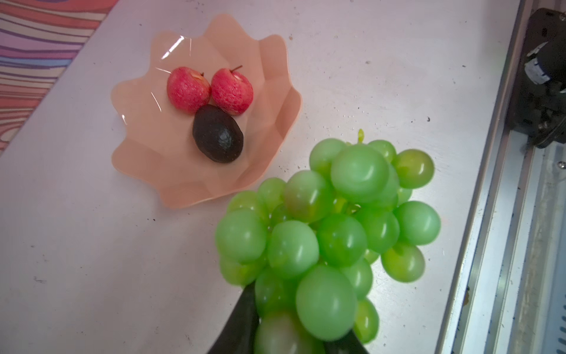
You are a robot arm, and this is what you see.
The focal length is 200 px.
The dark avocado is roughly 8 cm across.
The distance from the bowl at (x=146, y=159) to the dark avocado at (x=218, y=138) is 11 cm.
